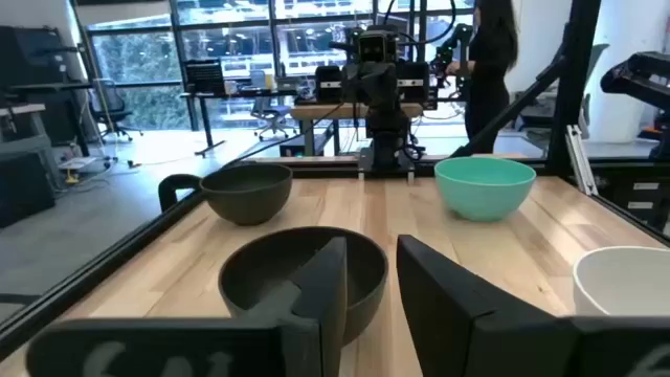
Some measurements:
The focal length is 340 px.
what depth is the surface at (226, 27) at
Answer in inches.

Around 184.1in.

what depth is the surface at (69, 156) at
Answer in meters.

Its depth is about 4.405m.

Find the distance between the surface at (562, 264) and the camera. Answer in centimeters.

About 41.8cm from the camera.

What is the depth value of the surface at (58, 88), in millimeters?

Roughly 3950mm from the viewpoint.

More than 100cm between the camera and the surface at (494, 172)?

no

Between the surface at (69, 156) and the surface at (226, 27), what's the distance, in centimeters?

Close to 269.9cm.

